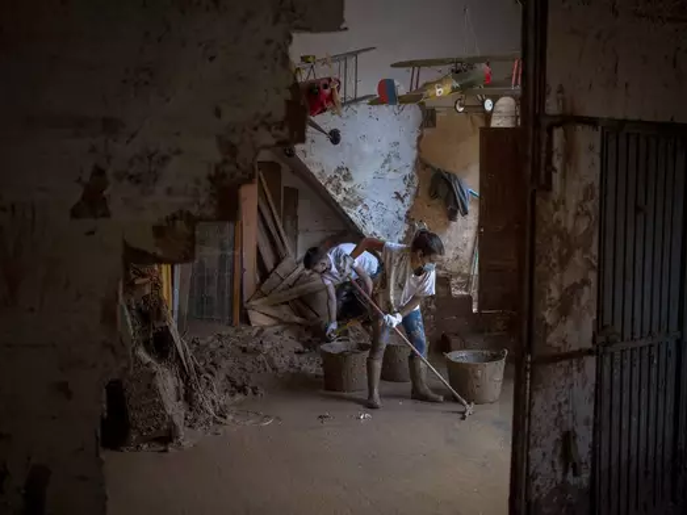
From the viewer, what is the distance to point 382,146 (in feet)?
32.7

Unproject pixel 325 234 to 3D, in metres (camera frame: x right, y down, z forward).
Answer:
(-0.27, -0.33, 10.25)

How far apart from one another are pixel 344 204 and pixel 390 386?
319 centimetres

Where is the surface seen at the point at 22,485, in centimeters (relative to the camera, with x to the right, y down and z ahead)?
(-122, 87, 266)

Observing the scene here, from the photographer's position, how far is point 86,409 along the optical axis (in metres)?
2.68

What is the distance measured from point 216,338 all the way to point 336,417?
2.70 metres

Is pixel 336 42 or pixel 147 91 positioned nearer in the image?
pixel 147 91

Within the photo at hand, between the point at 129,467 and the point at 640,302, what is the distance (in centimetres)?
370

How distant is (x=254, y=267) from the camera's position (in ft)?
31.6

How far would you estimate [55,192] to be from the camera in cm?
259

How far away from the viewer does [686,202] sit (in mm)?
3844

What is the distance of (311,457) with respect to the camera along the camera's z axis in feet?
18.1

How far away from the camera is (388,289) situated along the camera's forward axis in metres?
6.71

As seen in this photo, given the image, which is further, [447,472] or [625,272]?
[447,472]

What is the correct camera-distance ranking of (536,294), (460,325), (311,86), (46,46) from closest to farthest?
(46,46) < (536,294) < (311,86) < (460,325)

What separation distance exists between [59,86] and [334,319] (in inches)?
260

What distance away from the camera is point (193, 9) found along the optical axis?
2642mm

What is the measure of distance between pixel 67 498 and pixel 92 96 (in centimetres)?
153

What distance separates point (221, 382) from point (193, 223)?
4743 mm

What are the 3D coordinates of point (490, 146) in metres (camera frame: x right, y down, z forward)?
(0.80, -0.61, 3.90)

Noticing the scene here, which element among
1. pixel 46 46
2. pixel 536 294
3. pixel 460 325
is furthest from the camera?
pixel 460 325

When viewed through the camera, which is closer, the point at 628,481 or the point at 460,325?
the point at 628,481

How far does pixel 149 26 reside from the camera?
8.58ft
